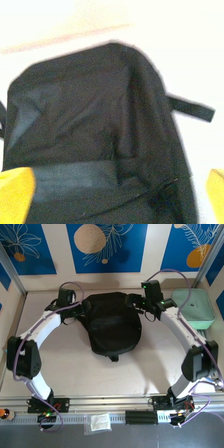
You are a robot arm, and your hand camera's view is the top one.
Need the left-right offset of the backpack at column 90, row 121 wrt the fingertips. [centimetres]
Maybe 4.6 centimetres left.

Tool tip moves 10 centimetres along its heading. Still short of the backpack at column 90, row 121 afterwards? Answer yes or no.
Yes

